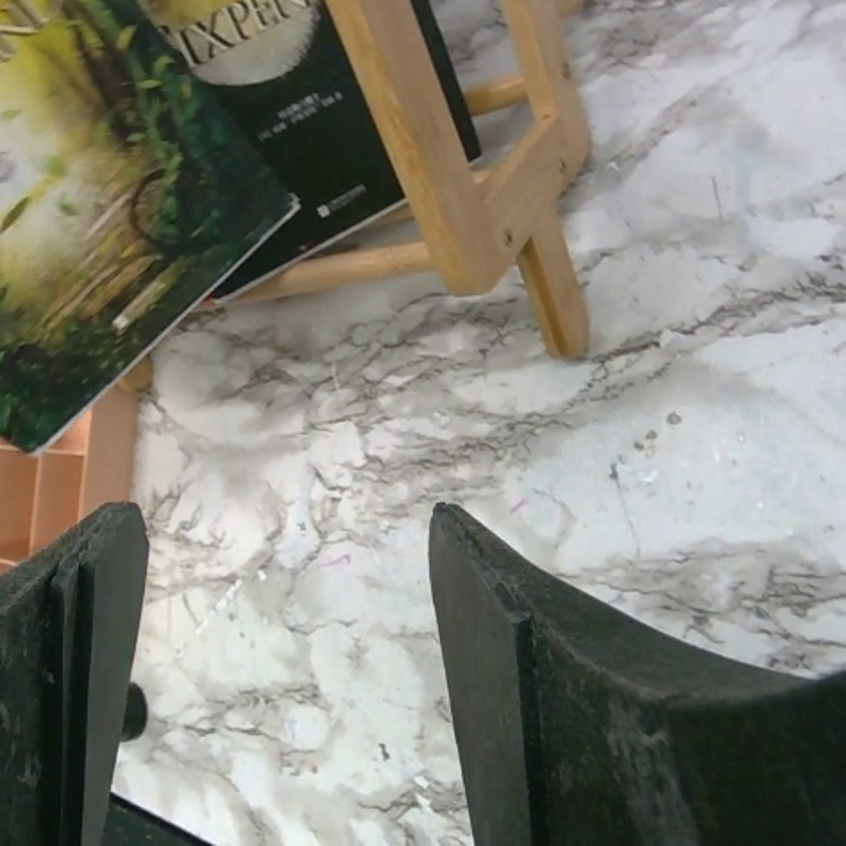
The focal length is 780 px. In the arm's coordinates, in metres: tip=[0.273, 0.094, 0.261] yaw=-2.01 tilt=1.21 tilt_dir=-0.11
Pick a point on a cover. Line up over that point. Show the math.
Cover: at (99, 201)
Going straight down, the gripper lands at: (685, 555)
Gap right in the image ≈ -0.120 m
Gap up in the image ≈ 0.123 m
Image right, in the arm's axes = (cos(yaw), sin(yaw)) = (cos(-2.01), sin(-2.01)) = (-0.425, -0.905)
Image up, in the arm's axes = (-sin(yaw), cos(yaw)) = (0.905, -0.425)
Move = gap right × image right + gap up × image up = -0.120 × (-0.425, -0.905) + 0.123 × (0.905, -0.425) = (0.162, 0.056) m
Goal = tip + move = (0.273, 0.094) + (0.162, 0.056) = (0.435, 0.150) m
Length of the move = √(0.162² + 0.056²) = 0.171 m
Lined up to begin with (within 0.02 m)? 0.171 ≥ 0.02, so no
